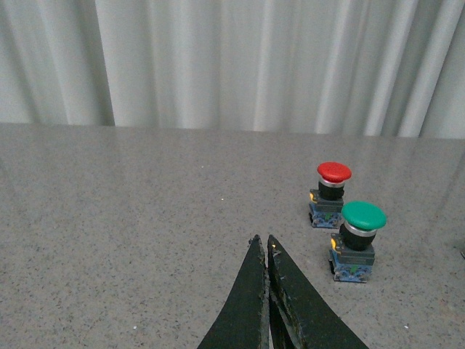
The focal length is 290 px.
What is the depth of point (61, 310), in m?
0.250
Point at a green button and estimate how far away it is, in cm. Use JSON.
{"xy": [362, 214], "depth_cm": 25.2}
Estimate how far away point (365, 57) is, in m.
0.606
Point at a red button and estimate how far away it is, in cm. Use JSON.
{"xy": [335, 172], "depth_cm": 32.9}
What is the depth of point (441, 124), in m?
0.656
